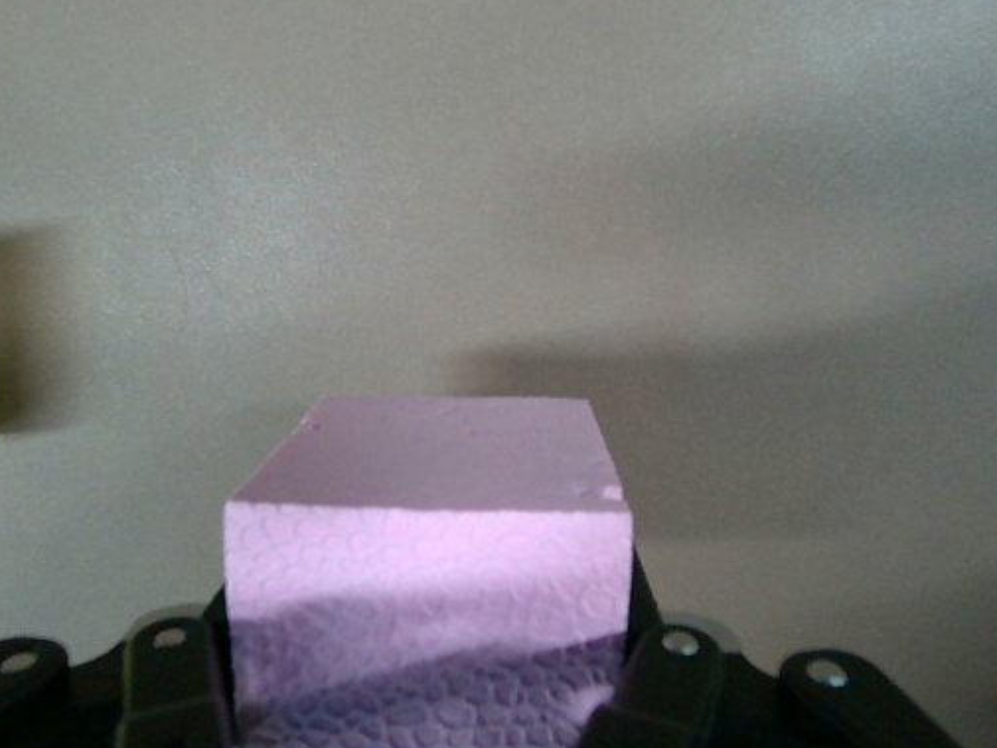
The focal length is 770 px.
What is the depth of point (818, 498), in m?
0.22
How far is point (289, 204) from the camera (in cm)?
22.5
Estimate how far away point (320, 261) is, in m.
0.23
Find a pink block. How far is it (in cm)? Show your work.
Pixel: (429, 549)
Opposite edges: (226, 581), (628, 581)
Size in the image = 628 - 226 = 402 px
True size ≈ 6.2 cm
Depth = focal length × true size / size in the image = 770 × 6.2 / 402 = 11.9 cm
